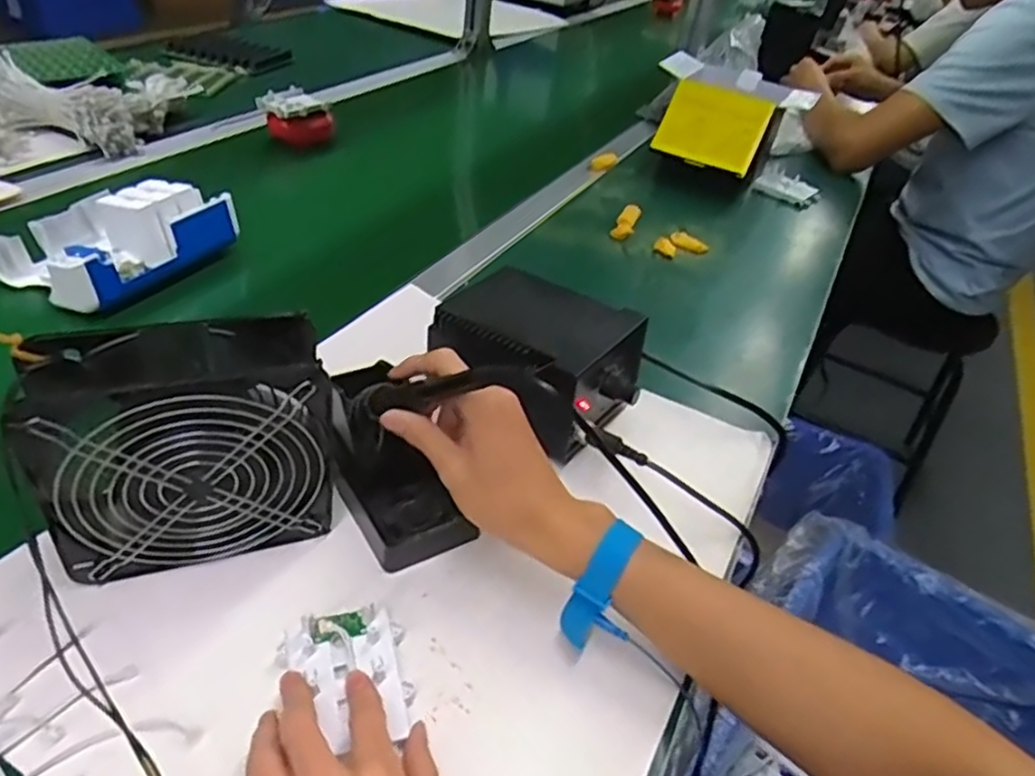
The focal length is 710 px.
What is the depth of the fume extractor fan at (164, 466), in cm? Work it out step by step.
Endpoints: (4, 449), (329, 449)
Actual size ≈ 19.2 cm
Apparent size = 329 - 4 = 325 px
Distance from the camera = focal length * actual size / apparent size = 710 * 19.2 / 325 = 41.9 cm
